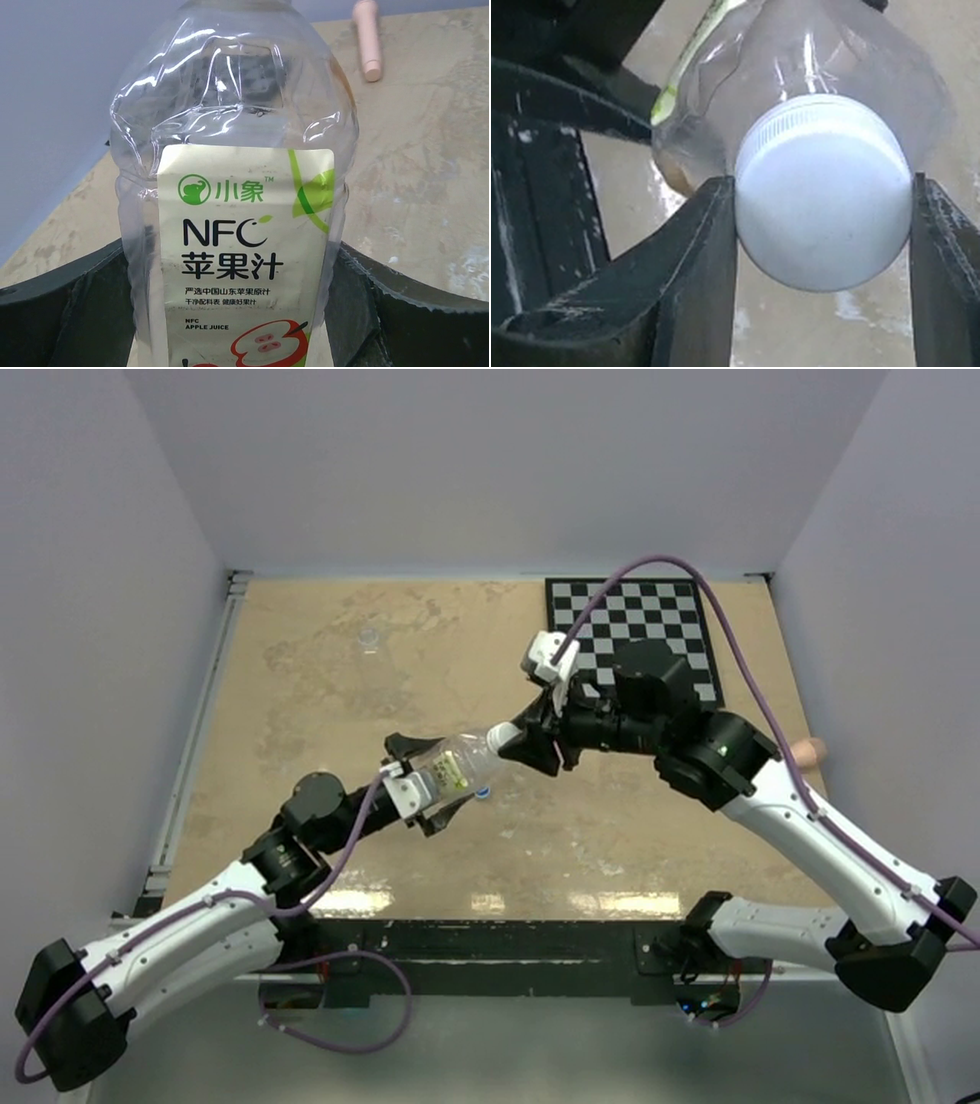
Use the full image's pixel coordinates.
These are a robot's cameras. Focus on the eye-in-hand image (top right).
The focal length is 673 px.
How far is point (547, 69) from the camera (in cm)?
22.1
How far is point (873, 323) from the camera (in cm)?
42.9
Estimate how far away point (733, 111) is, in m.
0.18
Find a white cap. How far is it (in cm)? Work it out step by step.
Pixel: (822, 190)
Edges: (824, 94), (824, 291)
Size in the image = 291 - 94 = 197 px
Physical size ≈ 4.1 cm
Depth = focal length * physical size / size in the image = 673 * 4.1 / 197 = 14.0 cm
